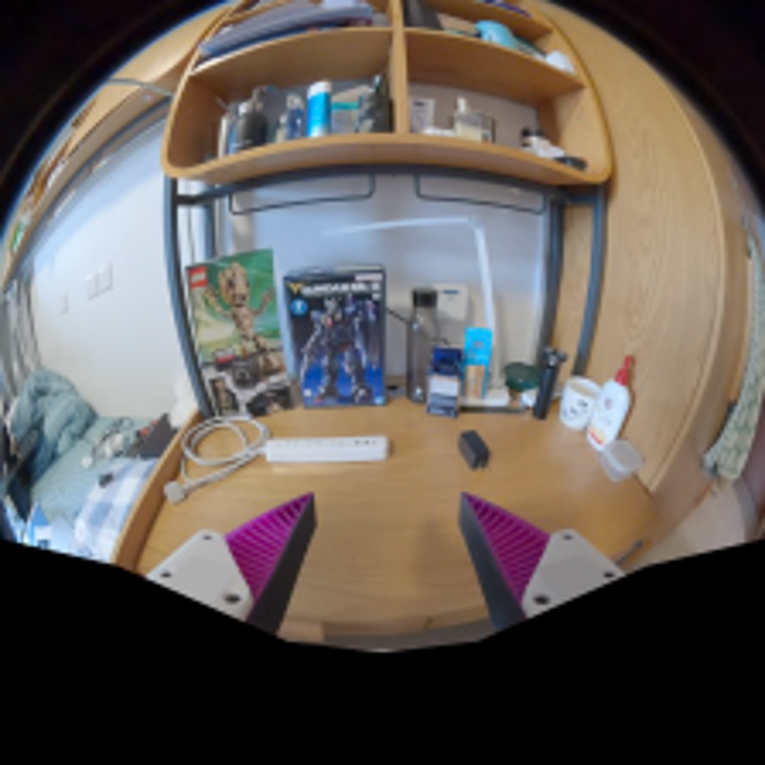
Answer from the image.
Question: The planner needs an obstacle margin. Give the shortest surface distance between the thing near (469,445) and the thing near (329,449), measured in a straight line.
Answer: 12.7 cm

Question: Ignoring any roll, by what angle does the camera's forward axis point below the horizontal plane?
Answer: 29°

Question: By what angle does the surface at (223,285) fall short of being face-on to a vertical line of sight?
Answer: 85°

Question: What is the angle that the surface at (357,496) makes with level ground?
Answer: 0°

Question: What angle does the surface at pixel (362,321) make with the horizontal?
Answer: 88°

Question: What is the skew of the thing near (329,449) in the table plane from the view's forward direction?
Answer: 89°

